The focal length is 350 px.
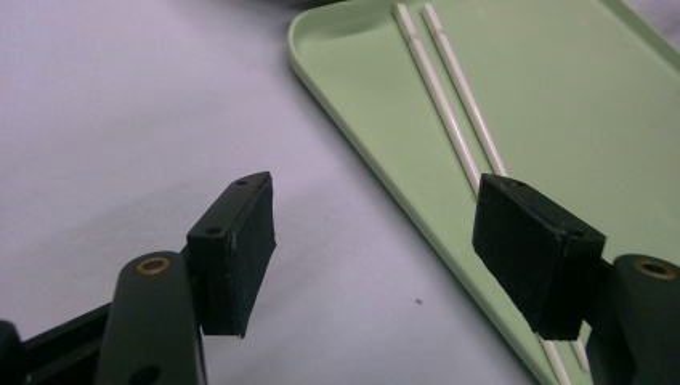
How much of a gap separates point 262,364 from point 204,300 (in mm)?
74

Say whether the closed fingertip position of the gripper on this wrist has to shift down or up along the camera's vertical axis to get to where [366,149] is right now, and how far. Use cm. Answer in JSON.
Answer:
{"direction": "up", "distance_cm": 2.4}

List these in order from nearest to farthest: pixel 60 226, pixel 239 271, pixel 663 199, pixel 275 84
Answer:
pixel 239 271
pixel 60 226
pixel 275 84
pixel 663 199

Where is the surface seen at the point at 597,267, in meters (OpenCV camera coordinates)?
(0.052, 0.015, 0.070)

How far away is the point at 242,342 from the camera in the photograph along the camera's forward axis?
0.133 m

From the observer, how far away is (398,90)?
0.699ft

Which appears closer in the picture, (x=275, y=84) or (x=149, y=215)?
(x=149, y=215)

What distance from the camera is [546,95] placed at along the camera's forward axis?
0.854ft

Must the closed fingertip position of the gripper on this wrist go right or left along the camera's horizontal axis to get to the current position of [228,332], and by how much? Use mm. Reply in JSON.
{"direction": "left", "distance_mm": 33}

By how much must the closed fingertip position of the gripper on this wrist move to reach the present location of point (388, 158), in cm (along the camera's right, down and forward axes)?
(1.6, -2.1, 7.5)

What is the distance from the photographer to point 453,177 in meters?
0.196

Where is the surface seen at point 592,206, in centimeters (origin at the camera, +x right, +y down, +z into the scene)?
(16.2, 0.9, 22.2)

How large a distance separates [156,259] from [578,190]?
0.809 feet

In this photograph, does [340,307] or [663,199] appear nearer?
[340,307]

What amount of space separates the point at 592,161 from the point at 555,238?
22.0cm

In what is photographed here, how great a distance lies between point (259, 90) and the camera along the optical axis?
0.186 metres

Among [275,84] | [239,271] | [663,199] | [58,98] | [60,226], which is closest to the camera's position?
[239,271]

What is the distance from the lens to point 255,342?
0.441 feet

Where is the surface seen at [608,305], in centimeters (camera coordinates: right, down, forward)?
(5.1, 2.2, 6.6)

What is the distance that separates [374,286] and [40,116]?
162mm

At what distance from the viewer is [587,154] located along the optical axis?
245 mm

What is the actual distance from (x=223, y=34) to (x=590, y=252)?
19.9cm

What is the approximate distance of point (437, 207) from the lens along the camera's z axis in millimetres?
183

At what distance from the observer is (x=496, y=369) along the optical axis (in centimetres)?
15.7

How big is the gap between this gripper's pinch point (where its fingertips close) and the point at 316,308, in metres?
0.062

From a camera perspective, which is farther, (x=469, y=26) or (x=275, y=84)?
(x=469, y=26)

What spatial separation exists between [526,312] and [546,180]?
16.8 cm
